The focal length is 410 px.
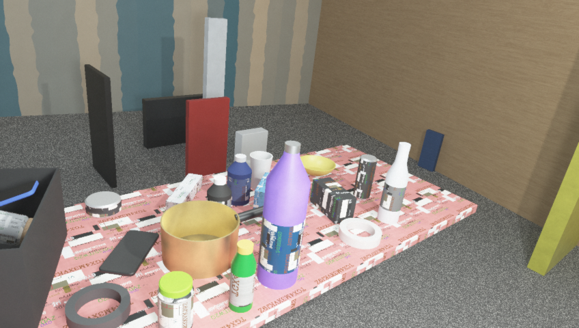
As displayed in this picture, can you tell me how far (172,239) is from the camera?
0.834 metres

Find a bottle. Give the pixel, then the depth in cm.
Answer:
(242, 277), 75.4 cm

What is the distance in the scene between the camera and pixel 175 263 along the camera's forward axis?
2.806ft

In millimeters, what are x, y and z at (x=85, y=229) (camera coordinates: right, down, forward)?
(-486, 155, 979)

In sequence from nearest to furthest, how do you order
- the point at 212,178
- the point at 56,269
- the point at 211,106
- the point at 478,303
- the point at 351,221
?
the point at 56,269, the point at 351,221, the point at 212,178, the point at 478,303, the point at 211,106

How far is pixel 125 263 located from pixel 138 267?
2.9 centimetres

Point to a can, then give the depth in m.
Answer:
[364, 176], 1.246 m

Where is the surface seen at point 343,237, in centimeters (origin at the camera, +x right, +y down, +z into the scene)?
(13.8, 18.7, 104.8)

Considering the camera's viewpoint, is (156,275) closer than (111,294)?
No

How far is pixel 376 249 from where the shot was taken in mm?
1039

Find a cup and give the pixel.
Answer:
(259,166)

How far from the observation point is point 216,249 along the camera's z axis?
33.32 inches

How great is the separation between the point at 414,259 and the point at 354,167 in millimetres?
1022

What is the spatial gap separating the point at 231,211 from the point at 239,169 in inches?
7.64

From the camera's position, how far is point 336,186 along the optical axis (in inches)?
46.48

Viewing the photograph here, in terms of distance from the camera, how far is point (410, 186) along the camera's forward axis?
140.8 centimetres

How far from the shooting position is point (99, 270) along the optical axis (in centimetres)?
84.7

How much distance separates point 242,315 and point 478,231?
2.257 m

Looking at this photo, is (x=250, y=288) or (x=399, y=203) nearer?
(x=250, y=288)

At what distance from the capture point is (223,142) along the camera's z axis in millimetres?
2537
